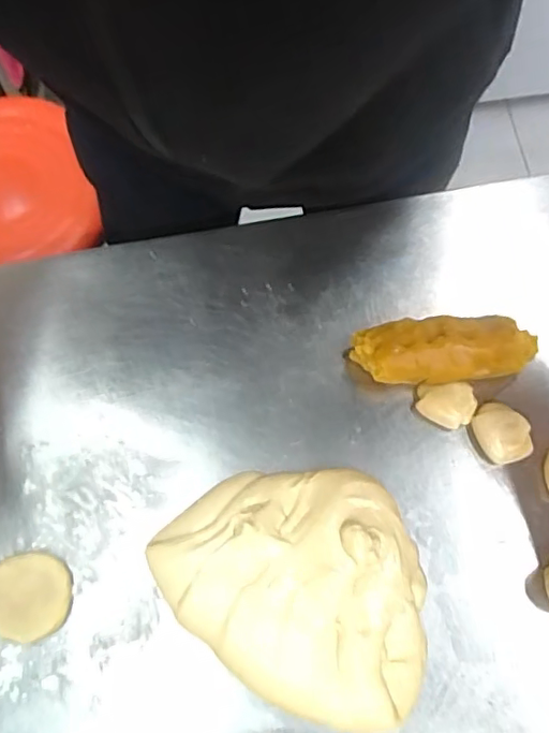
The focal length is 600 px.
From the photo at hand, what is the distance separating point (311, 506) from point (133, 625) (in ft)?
0.53

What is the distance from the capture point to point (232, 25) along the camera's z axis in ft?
0.82

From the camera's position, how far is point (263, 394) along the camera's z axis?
503mm

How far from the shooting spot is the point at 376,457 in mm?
485

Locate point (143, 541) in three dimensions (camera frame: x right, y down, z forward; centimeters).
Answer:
(-10.2, 13.5, 45.2)

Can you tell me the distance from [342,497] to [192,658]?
0.530 feet

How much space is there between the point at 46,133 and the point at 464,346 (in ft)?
2.56

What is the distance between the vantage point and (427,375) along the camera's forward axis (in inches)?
18.66

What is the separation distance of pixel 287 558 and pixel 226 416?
0.429 feet

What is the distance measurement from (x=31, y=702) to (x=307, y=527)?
238 mm

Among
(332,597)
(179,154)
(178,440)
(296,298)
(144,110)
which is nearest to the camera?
(144,110)

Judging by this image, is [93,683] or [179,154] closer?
[179,154]

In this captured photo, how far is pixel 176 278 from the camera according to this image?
54.8cm

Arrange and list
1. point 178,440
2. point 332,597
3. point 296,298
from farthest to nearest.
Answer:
point 296,298
point 178,440
point 332,597

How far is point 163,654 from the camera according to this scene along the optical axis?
1.396 ft

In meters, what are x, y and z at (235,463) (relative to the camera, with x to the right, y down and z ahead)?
(-0.032, 0.078, 0.476)

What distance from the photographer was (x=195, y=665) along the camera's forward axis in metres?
0.42

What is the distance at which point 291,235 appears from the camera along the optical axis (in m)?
0.56

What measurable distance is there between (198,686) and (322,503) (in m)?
0.16

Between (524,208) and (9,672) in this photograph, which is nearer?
(9,672)

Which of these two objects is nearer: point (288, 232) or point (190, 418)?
point (190, 418)

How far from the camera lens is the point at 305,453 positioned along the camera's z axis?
0.48m

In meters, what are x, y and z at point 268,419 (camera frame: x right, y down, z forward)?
(-0.005, 0.044, 0.494)
